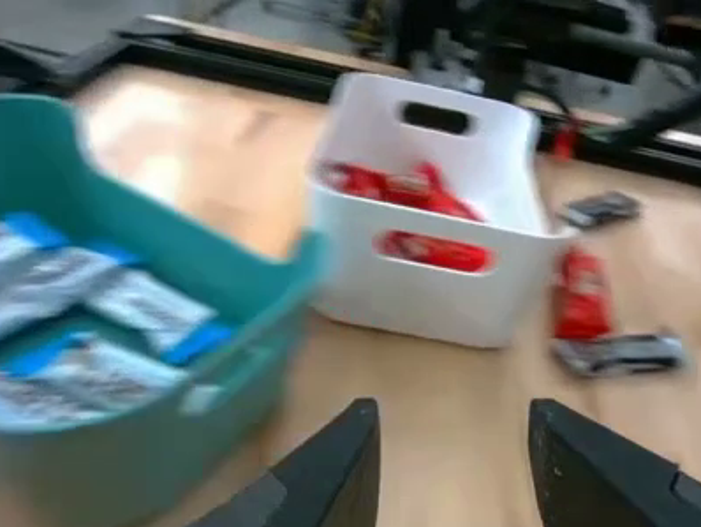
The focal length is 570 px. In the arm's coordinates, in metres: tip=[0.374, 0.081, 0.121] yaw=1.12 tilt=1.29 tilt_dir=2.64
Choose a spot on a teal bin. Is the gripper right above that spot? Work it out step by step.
Teal bin: at (29, 316)
Spot straight below the gripper: below the image
Offset right in the image ≈ -0.163 m
Offset up in the image ≈ 0.127 m
Image right, in the arm's axes = (cos(yaw), sin(yaw)) = (cos(1.12), sin(1.12)) = (0.436, 0.900)
Image up, in the arm's axes = (-sin(yaw), cos(yaw)) = (-0.900, 0.436)
Move = offset right × image right + offset up × image up = -0.163 × (0.436, 0.900) + 0.127 × (-0.900, 0.436) = (-0.185, -0.091) m
New position = tip + move = (0.374, 0.081) + (-0.185, -0.091) = (0.189, -0.010) m
Length of the move = √((-0.185)² + (-0.091)²) = 0.206 m
Lined up (within 0.02 m)? 0.206 ≥ 0.02, so no
